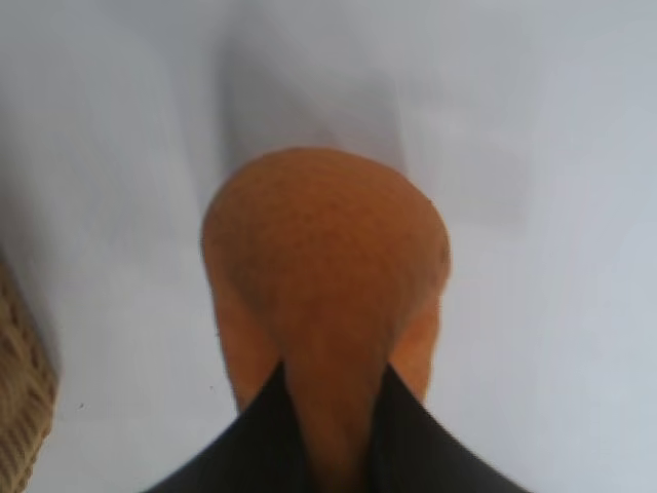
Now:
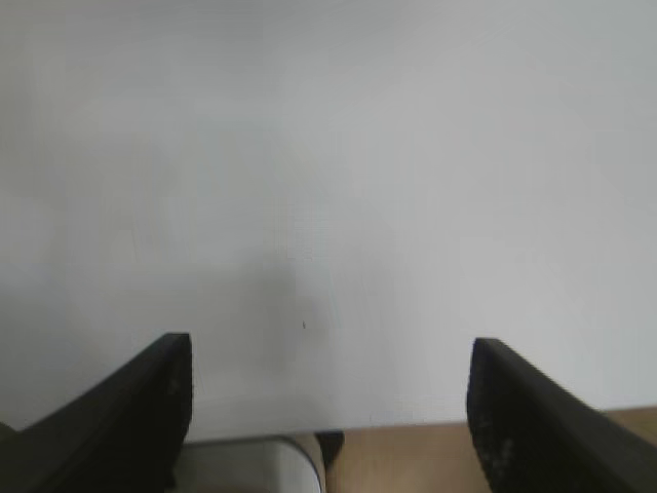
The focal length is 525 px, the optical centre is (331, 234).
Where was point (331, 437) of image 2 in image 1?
out of view
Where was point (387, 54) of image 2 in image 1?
out of view
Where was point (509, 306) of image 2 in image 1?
out of view
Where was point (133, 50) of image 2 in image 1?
out of view
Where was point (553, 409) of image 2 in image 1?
on the gripper
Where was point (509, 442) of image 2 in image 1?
on the gripper
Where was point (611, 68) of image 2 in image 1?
out of view
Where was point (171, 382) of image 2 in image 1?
on the gripper
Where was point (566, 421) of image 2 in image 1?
on the gripper
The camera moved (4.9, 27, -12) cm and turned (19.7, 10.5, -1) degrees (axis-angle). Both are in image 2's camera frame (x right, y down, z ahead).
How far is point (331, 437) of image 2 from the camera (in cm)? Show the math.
Match in image 1: out of view, so can't triangulate
Depth: about 26.0 cm
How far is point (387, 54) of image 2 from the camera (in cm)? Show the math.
Match in image 1: out of view, so can't triangulate
Depth: about 26.5 cm
